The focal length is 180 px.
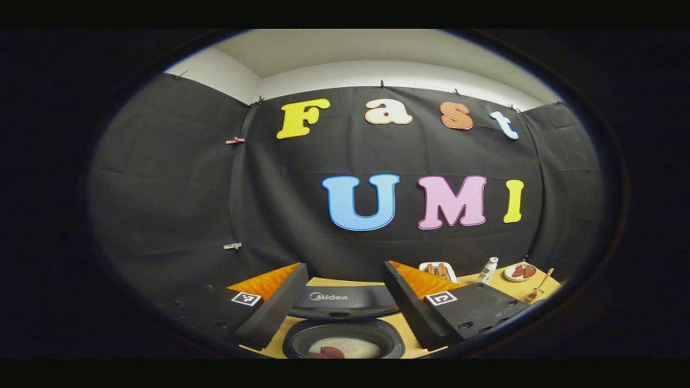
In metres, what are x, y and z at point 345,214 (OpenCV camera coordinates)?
(0.001, 0.090, 0.773)

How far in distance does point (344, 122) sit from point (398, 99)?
32.3cm

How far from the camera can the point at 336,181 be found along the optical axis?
2.559ft

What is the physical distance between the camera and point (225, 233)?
0.742 metres

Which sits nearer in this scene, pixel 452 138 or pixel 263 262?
pixel 452 138

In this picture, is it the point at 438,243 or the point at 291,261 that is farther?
the point at 291,261

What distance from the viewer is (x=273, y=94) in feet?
2.949

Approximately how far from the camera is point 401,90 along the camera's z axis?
732 millimetres

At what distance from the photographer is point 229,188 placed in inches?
31.20

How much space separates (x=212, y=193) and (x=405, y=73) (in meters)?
1.340

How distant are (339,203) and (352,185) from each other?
0.369ft

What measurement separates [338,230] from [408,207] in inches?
13.43

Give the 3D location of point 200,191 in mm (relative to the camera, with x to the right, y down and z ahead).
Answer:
(-699, -28, 613)

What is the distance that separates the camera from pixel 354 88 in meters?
0.771

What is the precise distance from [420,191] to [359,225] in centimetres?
32.6

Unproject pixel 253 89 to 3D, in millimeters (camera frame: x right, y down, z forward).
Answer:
(-742, -981, 971)

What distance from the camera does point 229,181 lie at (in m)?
0.790

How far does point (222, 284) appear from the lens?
638 mm

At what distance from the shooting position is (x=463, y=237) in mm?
682

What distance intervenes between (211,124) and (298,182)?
0.626 m
